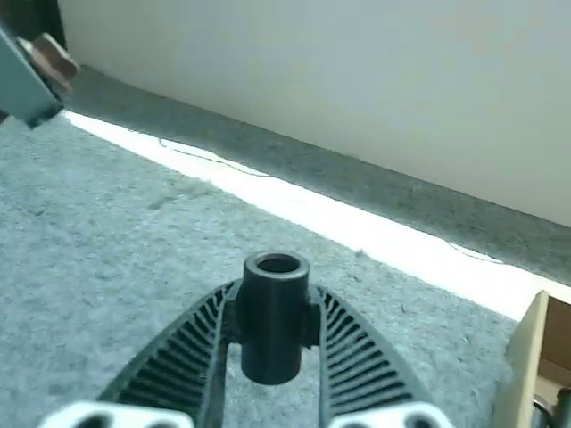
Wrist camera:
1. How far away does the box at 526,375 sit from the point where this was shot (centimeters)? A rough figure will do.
20 centimeters
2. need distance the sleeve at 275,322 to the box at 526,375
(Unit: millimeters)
155 millimeters
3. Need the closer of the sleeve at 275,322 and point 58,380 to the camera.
the sleeve at 275,322
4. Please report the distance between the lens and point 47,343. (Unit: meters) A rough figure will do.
0.24 meters
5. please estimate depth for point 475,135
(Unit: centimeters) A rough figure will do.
43 centimeters
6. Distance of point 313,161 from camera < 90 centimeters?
yes
